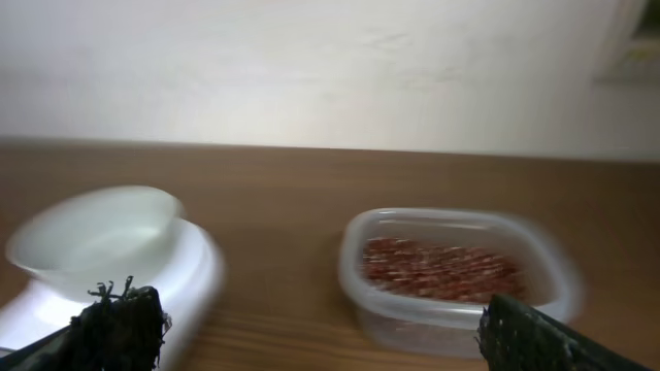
- Does the right half of the photo contain less or more of the scale at (189,281) than the left half?
= less
- To make the centring error on the bowl at (99,240) worse, should the camera be rotated left or right?
= right
- After a top-bottom mirror of this image, would the part of the bowl at (99,240) sit in the right or left half?
= left
